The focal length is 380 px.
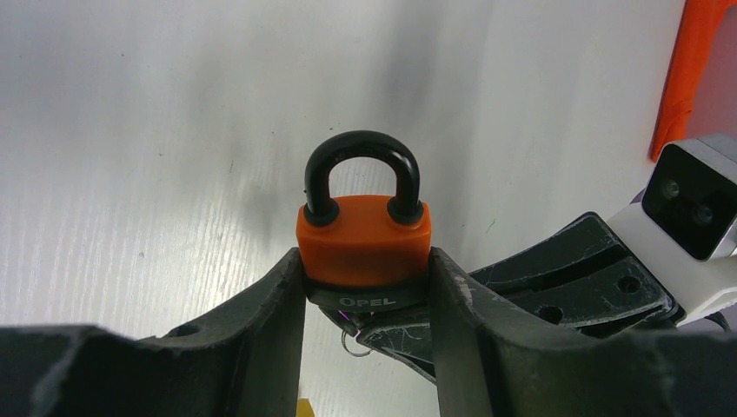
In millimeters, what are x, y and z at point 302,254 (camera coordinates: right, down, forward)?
(-23, 14, 120)

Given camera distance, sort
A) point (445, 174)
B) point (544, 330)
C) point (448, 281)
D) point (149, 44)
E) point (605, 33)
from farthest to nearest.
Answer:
point (605, 33) > point (445, 174) > point (149, 44) > point (448, 281) > point (544, 330)

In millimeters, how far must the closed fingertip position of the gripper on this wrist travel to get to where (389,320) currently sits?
28

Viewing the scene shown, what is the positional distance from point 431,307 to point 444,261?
0.053ft

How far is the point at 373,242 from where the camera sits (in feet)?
0.371

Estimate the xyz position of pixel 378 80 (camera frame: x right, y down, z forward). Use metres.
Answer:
(0.003, -0.095, 0.274)

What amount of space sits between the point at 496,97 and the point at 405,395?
0.968ft

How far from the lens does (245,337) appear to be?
0.230 ft

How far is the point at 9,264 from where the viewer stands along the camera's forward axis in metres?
0.181

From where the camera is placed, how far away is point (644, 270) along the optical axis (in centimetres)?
15.6

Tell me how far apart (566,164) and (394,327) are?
1.208 ft

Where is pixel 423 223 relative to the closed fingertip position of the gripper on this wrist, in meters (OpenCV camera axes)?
(0.017, -0.014, -0.033)

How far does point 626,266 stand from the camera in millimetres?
158

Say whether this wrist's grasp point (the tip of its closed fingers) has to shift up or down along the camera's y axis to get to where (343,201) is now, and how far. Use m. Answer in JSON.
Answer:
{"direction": "up", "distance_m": 0.021}

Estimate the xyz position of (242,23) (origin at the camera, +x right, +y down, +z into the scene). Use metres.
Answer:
(-0.077, -0.109, 0.217)

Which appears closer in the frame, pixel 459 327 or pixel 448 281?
pixel 459 327

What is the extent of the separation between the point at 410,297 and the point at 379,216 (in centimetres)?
3.2

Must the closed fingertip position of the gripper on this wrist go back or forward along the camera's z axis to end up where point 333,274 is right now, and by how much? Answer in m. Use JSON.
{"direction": "back", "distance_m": 0.028}

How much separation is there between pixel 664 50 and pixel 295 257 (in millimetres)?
625

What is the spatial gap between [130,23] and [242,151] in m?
0.084

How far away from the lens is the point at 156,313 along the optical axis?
8.74 inches

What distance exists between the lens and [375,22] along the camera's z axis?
0.864ft

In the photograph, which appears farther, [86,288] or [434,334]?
[86,288]

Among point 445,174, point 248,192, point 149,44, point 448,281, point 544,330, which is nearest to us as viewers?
point 544,330

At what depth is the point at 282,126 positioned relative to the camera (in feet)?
0.794

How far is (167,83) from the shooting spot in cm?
20.2

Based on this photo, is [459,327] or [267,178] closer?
[459,327]
